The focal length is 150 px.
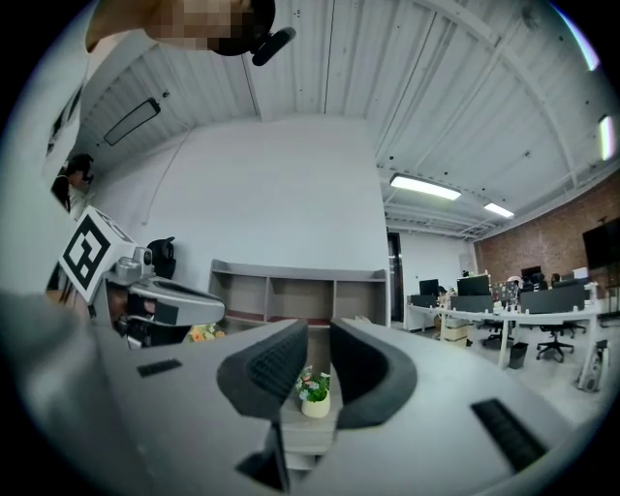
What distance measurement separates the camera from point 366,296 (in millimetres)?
748

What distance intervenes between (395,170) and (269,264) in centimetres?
223.4

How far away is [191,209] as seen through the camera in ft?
2.906

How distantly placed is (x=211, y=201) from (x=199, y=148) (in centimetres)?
79.2

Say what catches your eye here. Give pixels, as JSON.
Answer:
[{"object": "flower pot", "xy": [315, 391]}]

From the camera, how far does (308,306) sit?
73.3 cm

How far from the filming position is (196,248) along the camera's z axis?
80.9 cm

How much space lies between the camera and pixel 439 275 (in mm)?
3403

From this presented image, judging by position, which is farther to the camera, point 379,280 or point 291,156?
point 291,156

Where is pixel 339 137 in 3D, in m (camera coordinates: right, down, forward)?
(0.226, -0.951, 1.096)

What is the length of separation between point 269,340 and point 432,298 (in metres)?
3.511

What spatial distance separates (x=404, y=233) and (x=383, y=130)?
3119mm

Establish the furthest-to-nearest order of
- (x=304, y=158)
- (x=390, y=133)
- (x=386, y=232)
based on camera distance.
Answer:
(x=390, y=133)
(x=304, y=158)
(x=386, y=232)

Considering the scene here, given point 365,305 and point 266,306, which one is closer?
point 266,306

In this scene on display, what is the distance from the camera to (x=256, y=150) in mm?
1038

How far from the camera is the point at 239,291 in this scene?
75.3cm

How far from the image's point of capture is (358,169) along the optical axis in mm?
992

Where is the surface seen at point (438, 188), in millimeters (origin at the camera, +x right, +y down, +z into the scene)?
(1622, -752, 1495)
